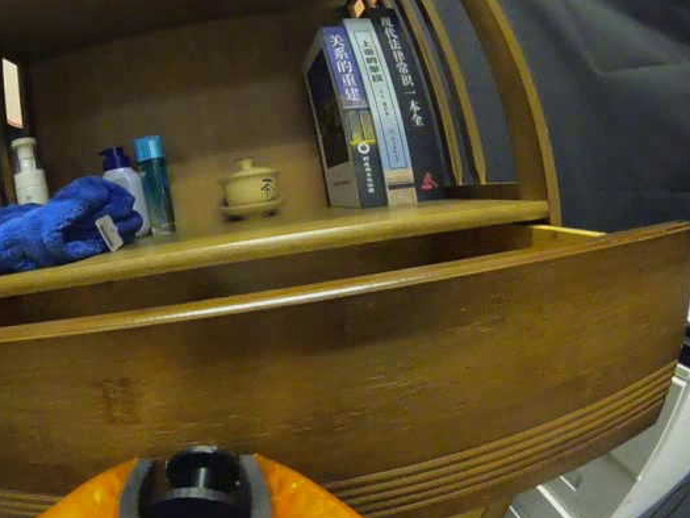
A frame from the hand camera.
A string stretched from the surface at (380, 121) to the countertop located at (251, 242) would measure 269 mm.
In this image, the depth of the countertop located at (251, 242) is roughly 286 mm.
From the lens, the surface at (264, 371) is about 144 mm away.
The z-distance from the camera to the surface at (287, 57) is 620 mm.
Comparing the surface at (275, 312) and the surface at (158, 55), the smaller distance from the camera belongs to the surface at (275, 312).
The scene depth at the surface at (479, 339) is 161 mm.
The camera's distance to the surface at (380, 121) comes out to 468 mm.
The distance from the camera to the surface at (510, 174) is 433 mm.
